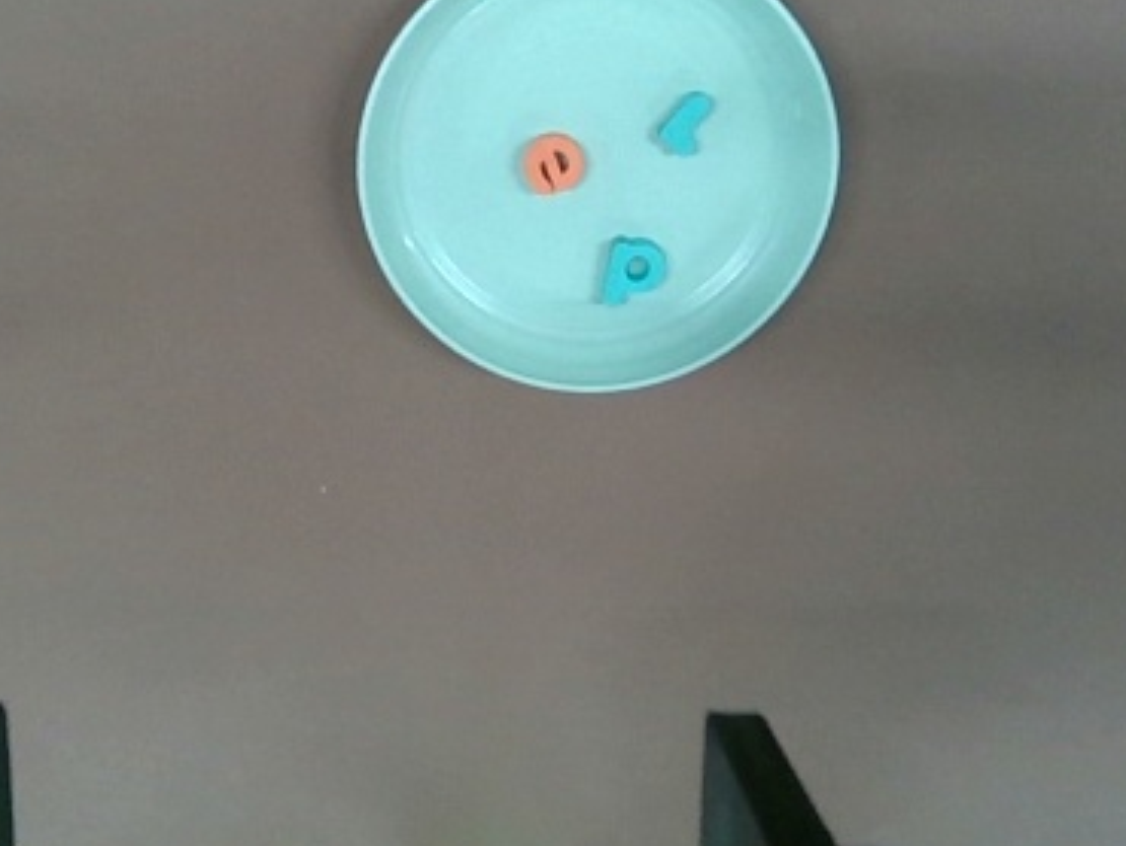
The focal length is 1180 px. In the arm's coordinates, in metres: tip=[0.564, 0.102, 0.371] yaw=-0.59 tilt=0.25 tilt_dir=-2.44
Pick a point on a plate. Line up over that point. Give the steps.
Plate: at (631, 44)
Spot straight below the gripper: (469, 149)
Error right in the picture ≈ 0.067 m
Error up in the picture ≈ 0.045 m
Picture right, in the arm's axes = (cos(yaw), sin(yaw)) = (cos(-0.59), sin(-0.59)) = (0.831, -0.556)
Picture up, in the arm's axes = (-sin(yaw), cos(yaw)) = (0.556, 0.831)
Move = error right × picture right + error up × picture up = 0.067 × (0.831, -0.556) + 0.045 × (0.556, 0.831) = (0.081, 0.000) m
Goal = tip + move = (0.564, 0.102) + (0.081, 0.000) = (0.645, 0.102) m
Length of the move = √(0.081² + 0.000²) = 0.081 m
Lined up before moving (within 0.02 m)? 0.081 ≥ 0.02, so no
